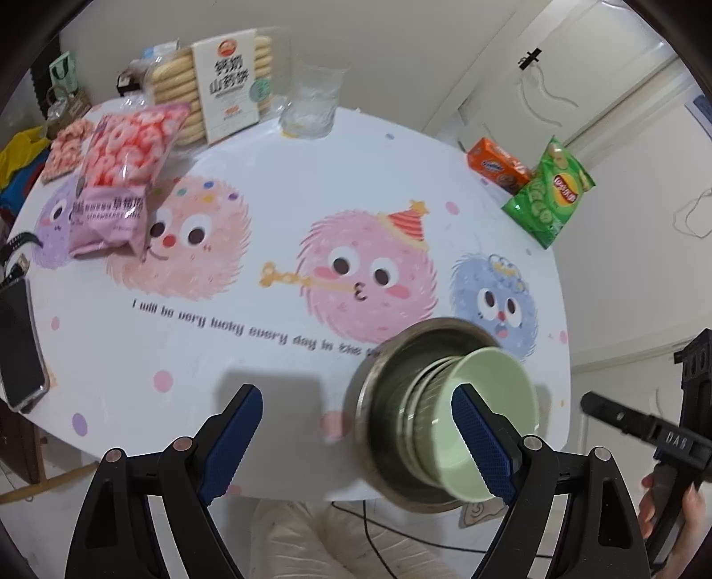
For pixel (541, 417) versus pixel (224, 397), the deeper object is pixel (541, 417).
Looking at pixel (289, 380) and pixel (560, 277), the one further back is pixel (560, 277).
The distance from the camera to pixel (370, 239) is 30.4 centimeters.
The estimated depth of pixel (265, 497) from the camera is 19.9 centimeters.
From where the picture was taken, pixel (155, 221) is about 22.9 centimeters away.
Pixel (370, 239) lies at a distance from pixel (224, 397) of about 22.4 centimeters.
